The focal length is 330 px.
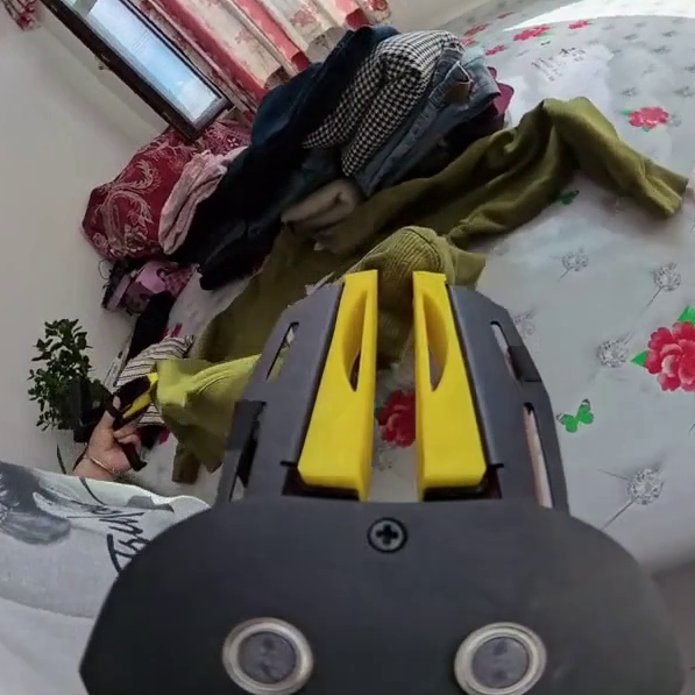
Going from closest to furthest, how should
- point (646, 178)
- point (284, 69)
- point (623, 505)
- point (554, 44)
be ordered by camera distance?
1. point (623, 505)
2. point (646, 178)
3. point (554, 44)
4. point (284, 69)

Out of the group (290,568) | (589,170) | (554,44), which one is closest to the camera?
(290,568)

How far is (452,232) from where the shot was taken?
41.5cm

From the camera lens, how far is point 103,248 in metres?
1.30

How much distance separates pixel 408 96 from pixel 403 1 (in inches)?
48.80

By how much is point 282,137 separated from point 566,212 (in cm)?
47.8

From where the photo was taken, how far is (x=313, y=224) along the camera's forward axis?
0.71 meters

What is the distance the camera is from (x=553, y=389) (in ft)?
0.92

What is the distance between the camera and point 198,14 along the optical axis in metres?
0.94

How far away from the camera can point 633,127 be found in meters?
0.29

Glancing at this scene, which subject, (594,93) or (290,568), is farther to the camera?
(594,93)

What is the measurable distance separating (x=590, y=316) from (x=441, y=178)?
0.30 m

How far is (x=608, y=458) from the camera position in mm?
219

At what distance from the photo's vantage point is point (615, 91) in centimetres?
33.5

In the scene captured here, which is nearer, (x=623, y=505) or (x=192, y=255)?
(x=623, y=505)

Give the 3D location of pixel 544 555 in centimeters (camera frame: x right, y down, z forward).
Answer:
(3.2, 3.7, 4.4)

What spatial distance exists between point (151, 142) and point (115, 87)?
66.9 cm

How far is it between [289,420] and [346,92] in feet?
1.76

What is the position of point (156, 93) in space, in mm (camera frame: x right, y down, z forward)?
(-964, -1143, 1101)

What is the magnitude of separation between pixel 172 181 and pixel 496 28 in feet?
4.99

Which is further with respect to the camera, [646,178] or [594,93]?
[594,93]

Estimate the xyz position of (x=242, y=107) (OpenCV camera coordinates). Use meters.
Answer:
(-0.591, -1.226, 1.371)

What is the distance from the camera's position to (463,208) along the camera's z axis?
0.44m
